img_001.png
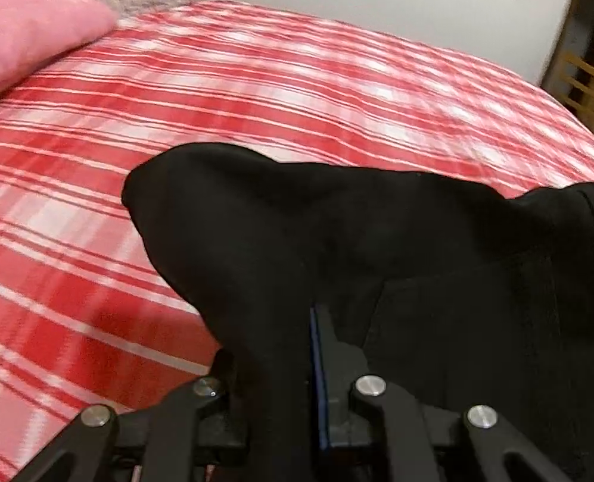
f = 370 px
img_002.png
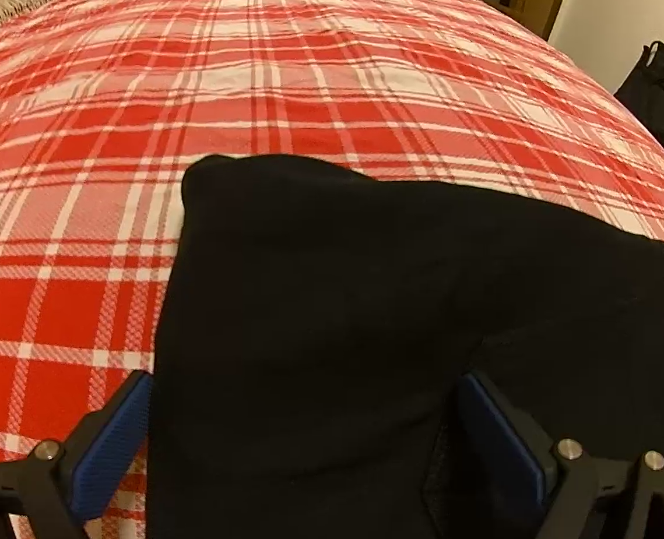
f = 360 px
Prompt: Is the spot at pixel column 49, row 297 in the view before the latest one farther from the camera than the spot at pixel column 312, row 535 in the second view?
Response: Yes.

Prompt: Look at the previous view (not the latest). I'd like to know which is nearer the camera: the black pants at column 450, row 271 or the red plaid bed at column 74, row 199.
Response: black pants

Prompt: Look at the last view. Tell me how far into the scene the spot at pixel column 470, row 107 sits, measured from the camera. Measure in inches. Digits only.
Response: 11.4

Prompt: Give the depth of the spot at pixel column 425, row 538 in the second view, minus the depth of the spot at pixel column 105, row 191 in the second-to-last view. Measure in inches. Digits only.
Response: -8.6

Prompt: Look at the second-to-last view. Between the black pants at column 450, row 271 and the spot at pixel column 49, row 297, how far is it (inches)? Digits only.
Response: 9.8

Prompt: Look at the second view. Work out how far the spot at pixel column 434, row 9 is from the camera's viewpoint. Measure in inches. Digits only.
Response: 23.1

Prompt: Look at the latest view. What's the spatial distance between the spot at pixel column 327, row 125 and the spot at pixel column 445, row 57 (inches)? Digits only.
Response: 9.5

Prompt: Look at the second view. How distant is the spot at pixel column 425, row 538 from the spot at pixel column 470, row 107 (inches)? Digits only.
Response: 12.8

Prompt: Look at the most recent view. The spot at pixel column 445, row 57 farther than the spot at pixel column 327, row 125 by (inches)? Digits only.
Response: 4.8

